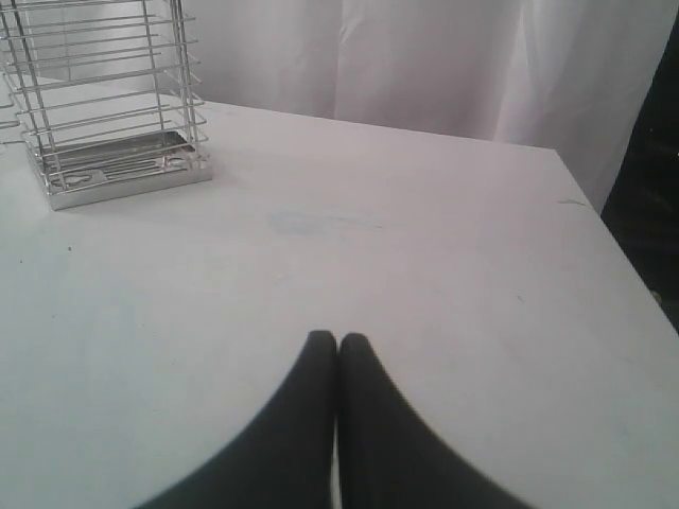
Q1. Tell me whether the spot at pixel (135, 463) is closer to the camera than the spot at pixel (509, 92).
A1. yes

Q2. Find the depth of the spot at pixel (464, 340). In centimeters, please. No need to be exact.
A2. Looks like 38 cm.

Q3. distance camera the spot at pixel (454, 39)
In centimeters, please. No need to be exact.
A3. 70 cm from the camera.

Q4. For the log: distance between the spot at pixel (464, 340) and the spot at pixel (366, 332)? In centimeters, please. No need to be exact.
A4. About 7 cm, straight-line.

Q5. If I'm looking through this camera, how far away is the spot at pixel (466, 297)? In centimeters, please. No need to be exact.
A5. The depth is 42 cm.

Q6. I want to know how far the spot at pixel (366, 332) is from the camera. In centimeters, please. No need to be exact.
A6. It's roughly 38 cm from the lens.

